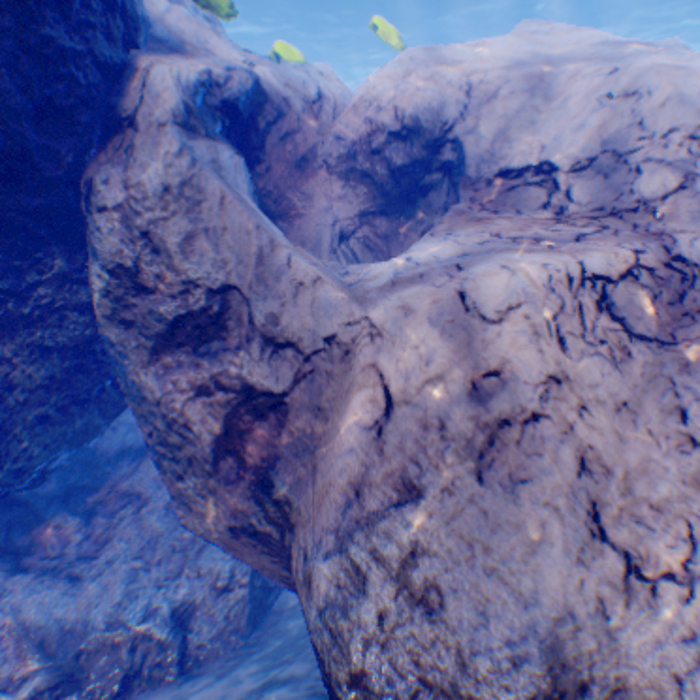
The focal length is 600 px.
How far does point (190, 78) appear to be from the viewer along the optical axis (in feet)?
15.3

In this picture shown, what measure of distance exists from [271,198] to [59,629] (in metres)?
4.29

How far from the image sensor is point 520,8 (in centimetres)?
2139

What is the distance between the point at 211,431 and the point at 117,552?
7.95 feet

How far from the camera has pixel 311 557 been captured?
3854 millimetres

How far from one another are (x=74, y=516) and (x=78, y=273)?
9.08ft

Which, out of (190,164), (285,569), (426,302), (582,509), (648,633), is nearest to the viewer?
(648,633)

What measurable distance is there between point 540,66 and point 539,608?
491 centimetres

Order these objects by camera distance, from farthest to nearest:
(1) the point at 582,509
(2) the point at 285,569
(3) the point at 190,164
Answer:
(2) the point at 285,569, (3) the point at 190,164, (1) the point at 582,509

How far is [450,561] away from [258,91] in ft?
14.0

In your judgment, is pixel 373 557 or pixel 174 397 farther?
pixel 174 397

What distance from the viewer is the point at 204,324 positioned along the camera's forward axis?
465 cm

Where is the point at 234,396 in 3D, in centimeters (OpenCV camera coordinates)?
(-86, 31, 459)

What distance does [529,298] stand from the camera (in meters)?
3.83

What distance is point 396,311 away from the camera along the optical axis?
13.6 feet

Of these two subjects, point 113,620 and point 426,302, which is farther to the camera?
point 113,620

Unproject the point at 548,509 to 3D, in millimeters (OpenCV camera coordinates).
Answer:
(1112, 861, 3497)

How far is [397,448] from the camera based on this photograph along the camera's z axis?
12.5ft

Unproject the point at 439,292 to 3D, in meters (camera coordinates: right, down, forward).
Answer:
(0.61, -0.41, 4.08)

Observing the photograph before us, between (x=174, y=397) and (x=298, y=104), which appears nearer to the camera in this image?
(x=174, y=397)

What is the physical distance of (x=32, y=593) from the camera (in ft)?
18.9

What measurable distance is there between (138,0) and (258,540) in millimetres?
4350

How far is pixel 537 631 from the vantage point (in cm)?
332
